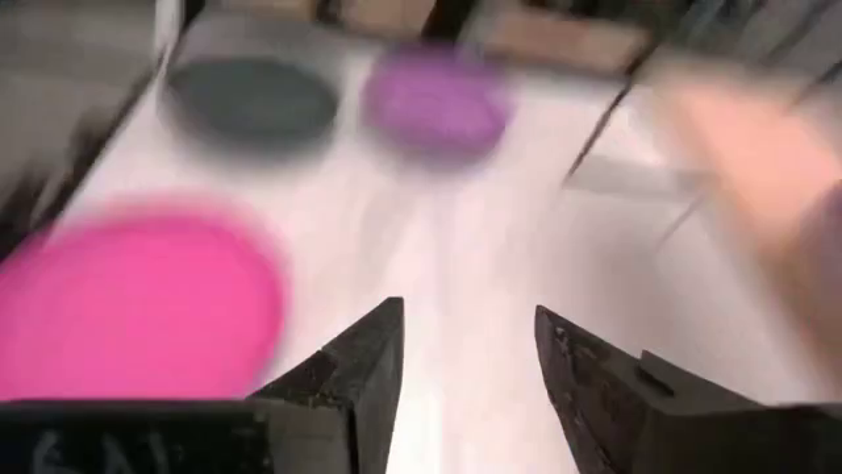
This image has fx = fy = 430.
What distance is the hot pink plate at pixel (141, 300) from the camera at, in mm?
332
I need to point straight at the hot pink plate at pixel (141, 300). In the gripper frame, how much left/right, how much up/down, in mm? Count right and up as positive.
(-232, -105)
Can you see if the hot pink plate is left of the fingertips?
yes
